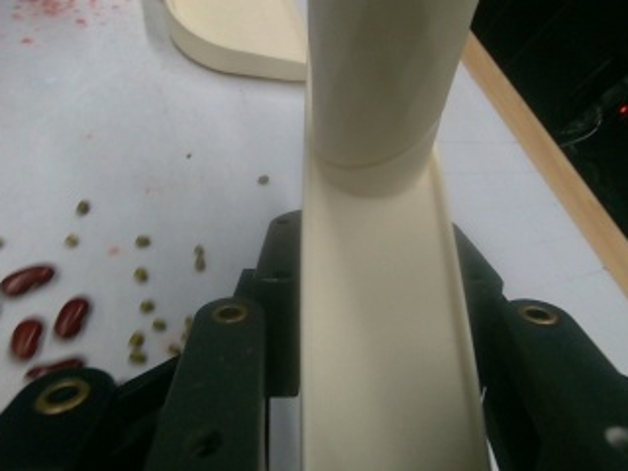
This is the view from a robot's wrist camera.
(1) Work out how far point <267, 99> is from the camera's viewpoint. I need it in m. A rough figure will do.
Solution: Somewhere near 0.26 m.
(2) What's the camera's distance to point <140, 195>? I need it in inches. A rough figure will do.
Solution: Around 7 in.
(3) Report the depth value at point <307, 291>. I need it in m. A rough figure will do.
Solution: Depth: 0.08 m.
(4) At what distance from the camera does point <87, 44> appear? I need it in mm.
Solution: Looks like 225 mm.
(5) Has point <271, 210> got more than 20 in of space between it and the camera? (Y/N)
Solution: N
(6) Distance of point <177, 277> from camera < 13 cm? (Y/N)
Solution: N
